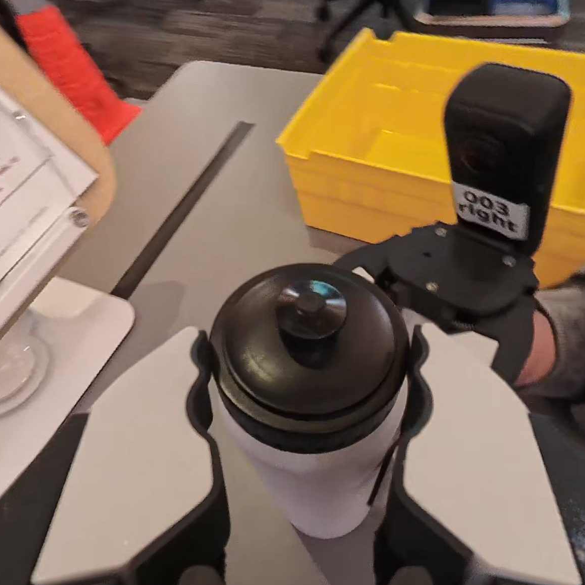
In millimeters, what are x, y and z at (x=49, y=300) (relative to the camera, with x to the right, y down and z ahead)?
(-252, 14, 439)

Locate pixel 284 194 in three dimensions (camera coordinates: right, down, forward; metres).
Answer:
(-0.007, -0.107, 0.502)

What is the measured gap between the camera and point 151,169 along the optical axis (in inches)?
22.16

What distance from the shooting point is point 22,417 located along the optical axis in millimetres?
357

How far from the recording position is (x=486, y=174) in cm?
18.5

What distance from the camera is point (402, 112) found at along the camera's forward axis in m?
0.521

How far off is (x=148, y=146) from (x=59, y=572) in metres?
0.606

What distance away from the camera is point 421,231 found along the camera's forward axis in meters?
0.234

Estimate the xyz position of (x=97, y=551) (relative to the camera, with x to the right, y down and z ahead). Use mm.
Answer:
(-30, 40, 58)

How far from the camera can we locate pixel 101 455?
0.076 meters

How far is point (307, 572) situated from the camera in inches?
10.05

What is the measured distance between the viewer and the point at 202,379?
0.325 ft

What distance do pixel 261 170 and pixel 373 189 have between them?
20.6 centimetres

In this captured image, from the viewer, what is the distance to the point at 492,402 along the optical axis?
0.286ft
